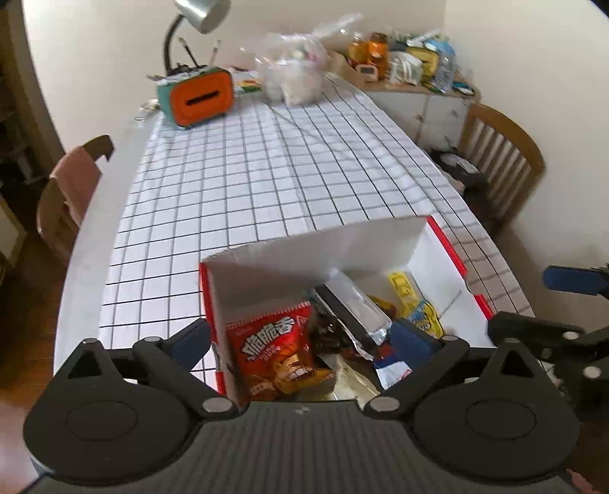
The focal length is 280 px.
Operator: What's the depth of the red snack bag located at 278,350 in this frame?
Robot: 27.0 centimeters
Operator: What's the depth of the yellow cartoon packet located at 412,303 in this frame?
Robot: 36.1 centimeters
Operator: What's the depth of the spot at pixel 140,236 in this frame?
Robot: 44.7 centimeters
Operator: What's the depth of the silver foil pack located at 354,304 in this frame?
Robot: 31.8 centimeters
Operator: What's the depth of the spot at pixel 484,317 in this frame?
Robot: 25.2 centimeters
